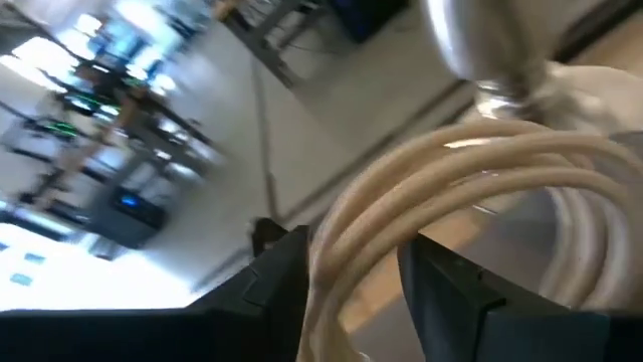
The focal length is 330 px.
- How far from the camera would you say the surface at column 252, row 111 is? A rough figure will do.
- Roughly 3.2 m.
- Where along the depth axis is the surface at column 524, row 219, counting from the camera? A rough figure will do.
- Roughly 0.2 m.
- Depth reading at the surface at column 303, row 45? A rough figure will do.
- Roughly 3.1 m.
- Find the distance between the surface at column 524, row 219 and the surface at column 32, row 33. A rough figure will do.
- Roughly 4.3 m.
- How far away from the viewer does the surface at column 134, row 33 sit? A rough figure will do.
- Roughly 4.0 m.
